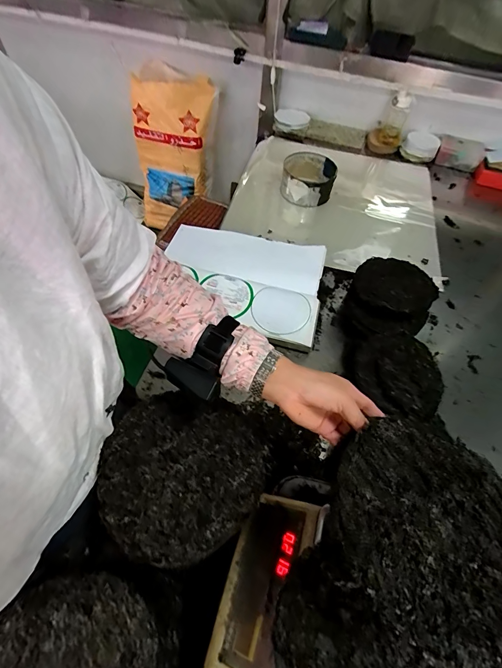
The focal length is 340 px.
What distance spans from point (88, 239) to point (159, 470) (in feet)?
0.939

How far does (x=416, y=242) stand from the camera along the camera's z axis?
3.556 feet

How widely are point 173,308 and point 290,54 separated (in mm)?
1333

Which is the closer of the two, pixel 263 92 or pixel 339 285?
pixel 339 285

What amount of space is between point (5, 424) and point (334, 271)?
969 millimetres

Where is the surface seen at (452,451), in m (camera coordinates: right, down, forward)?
(0.224, 0.130, 0.375)

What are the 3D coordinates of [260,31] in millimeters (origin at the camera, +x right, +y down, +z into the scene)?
(36, -1118, 1245)

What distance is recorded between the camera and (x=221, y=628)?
0.431 metres

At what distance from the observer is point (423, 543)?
304mm

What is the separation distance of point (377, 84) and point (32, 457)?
1.472 meters

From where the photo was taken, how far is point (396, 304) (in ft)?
2.678

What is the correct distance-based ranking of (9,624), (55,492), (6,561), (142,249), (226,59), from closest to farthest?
1. (6,561)
2. (55,492)
3. (142,249)
4. (9,624)
5. (226,59)

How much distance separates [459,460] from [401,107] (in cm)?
129.6

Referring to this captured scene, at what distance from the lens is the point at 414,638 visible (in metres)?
0.255

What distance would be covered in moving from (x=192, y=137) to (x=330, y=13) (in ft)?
2.199

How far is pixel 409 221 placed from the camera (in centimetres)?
113.3

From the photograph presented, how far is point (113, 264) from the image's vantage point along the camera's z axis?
1.033ft

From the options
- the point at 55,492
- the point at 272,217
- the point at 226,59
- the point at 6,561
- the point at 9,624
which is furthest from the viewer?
the point at 272,217

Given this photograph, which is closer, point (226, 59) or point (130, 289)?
point (130, 289)

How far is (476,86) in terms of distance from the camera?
1.115 meters

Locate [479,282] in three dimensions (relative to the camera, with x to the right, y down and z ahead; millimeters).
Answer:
(743, -167, 1099)

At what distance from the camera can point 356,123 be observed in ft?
4.588

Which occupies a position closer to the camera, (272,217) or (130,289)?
(130,289)
